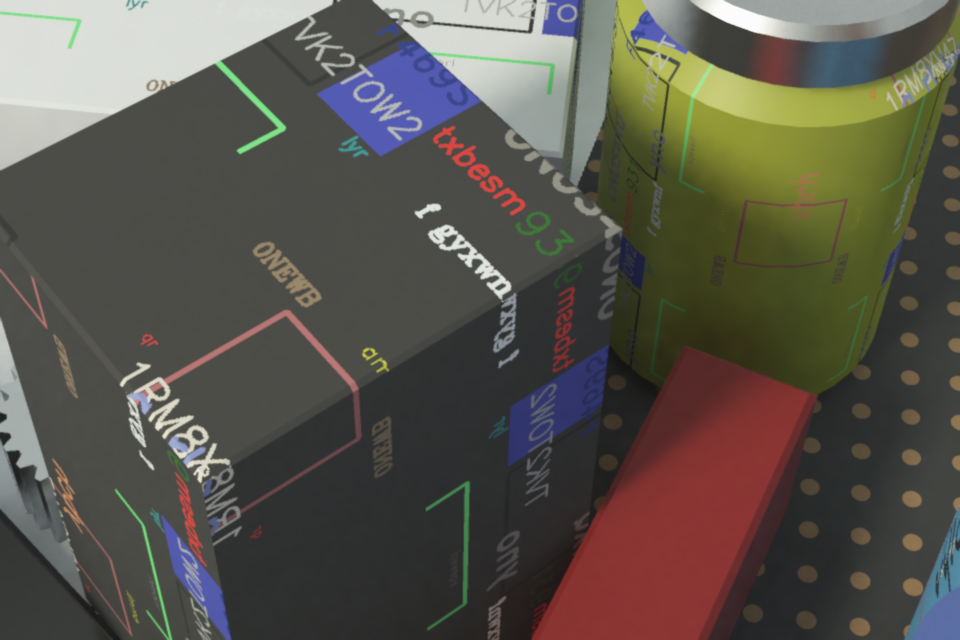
How distant is the surface at [628, 390] from the surface at [741, 545]? No need to be exact. 8 cm
I need to know: is the surface at [883, 586] nearer the camera than the surface at [76, 191] is? Answer yes or no. no
how far between the surface at [729, 620] and the surface at [883, 586]
No need to be exact. 4 cm
Is the surface at [628, 390] in front of the surface at [349, 480], as seen from the camera? Answer yes or no. no
